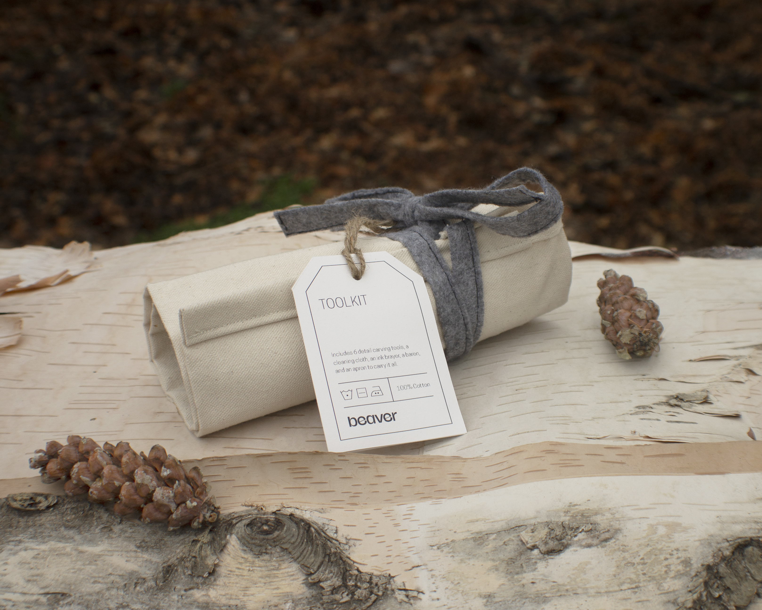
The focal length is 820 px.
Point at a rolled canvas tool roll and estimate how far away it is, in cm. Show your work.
Position in the image: (433, 238)
Edges: (153, 363), (558, 223)
Apparent size = sqrt((558 - 153)^2 + (363 - 223)^2) = 429 px
True size ≈ 24.2 cm
Distance = focal length * true size / apparent size = 820 * 24.2 / 429 = 46.3 cm
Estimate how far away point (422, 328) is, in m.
0.455
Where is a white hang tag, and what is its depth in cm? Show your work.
Position in the image: (374, 354)
Edges: (334, 256), (409, 441)
Apparent size = sqrt((409 - 334)^2 + (441 - 256)^2) = 200 px
True size ≈ 10.8 cm
Distance = focal length * true size / apparent size = 820 * 10.8 / 200 = 44.3 cm
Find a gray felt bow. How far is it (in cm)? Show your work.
Position in the image: (428, 229)
Edges: (277, 220), (552, 224)
Apparent size = sqrt((552 - 277)^2 + (224 - 220)^2) = 275 px
True size ≈ 15.9 cm
Distance = focal length * true size / apparent size = 820 * 15.9 / 275 = 47.4 cm
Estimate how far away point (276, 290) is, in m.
0.435
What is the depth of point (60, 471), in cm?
40.6
